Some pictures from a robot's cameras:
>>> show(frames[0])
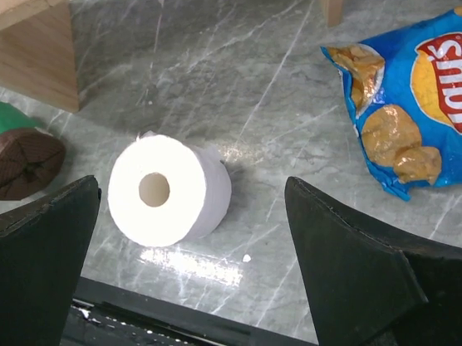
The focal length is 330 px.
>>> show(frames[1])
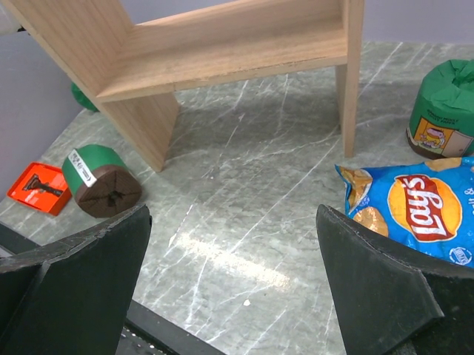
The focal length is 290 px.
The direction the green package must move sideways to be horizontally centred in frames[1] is left.
